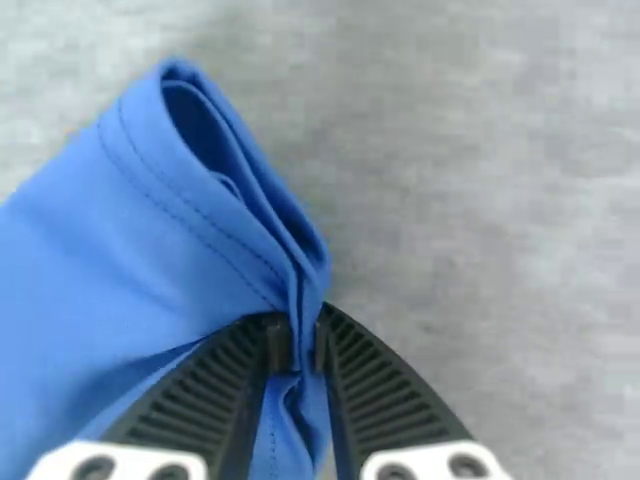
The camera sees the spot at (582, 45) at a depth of 5.1 inches.
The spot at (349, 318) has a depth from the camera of 4.7 inches.
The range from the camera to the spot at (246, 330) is 4.5 inches.
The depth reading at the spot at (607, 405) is 5.2 inches.
